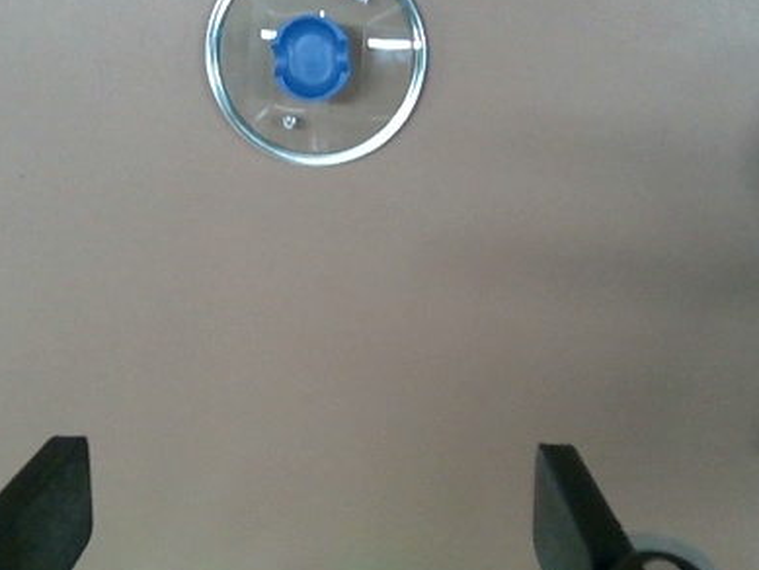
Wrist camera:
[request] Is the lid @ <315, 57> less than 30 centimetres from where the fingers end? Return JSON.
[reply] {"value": false}
